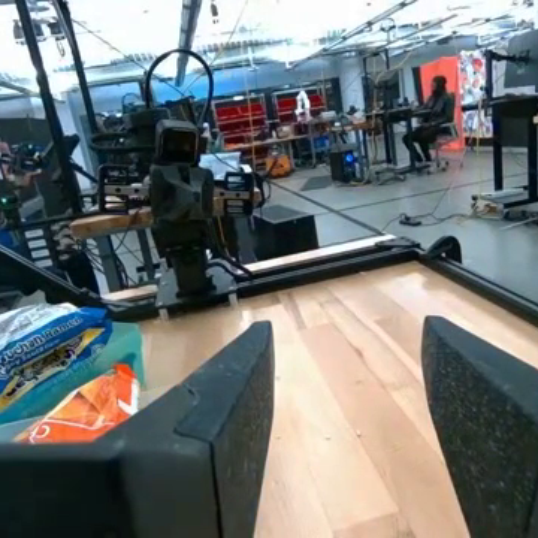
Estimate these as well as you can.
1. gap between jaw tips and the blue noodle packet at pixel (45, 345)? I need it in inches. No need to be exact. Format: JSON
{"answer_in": 17}
